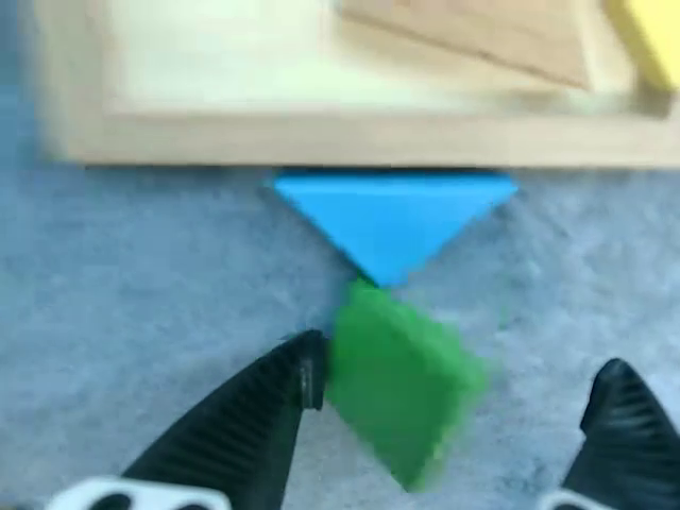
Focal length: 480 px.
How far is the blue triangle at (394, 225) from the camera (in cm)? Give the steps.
Physical size ≈ 2.4 cm
Edge pixels: (394, 283), (395, 170)
Size in the image = √((395 - 394)² + (283 - 170)²) = 113 px
Distance = focal length · physical size / size in the image = 480 · 2.4 / 113 = 10.2 cm
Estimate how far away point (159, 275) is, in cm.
10.3
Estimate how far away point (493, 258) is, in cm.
10.9
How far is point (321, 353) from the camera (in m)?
0.113
